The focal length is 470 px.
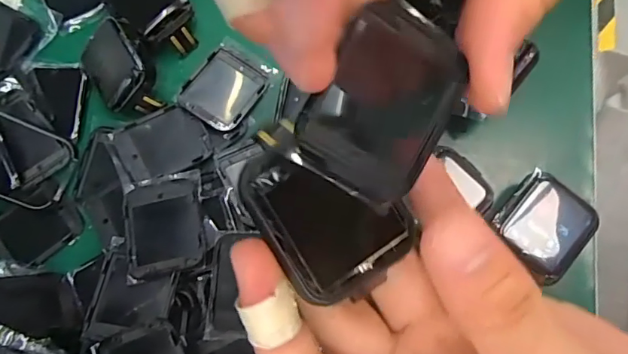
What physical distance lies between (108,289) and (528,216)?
18.4 cm

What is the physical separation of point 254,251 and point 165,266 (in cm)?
9.5

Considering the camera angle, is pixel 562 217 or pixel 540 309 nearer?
pixel 540 309

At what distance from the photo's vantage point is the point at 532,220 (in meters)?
0.207

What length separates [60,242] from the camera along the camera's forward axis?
8.45 inches

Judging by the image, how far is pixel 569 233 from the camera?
0.202 metres

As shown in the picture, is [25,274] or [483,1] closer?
[483,1]

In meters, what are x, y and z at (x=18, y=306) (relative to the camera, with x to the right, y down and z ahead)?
(-0.119, 0.052, 0.188)

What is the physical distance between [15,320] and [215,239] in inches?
3.22

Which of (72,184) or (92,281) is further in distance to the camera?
(72,184)

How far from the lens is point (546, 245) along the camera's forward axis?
20.2 cm

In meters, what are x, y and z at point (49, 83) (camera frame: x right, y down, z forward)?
(-0.130, -0.046, 0.230)

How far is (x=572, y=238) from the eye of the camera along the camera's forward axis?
0.201 meters

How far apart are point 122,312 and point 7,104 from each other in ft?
0.357

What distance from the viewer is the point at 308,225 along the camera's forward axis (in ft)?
0.411

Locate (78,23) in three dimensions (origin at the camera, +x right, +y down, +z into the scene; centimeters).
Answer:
(-12.0, -7.8, 23.9)

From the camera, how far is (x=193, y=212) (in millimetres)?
204

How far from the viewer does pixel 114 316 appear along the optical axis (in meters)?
0.191

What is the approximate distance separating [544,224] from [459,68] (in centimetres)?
12.4

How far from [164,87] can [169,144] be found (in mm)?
34

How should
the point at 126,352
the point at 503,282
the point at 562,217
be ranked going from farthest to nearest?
1. the point at 562,217
2. the point at 126,352
3. the point at 503,282

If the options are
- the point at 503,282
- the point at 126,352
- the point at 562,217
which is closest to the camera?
the point at 503,282

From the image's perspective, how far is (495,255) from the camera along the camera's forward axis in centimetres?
10.3
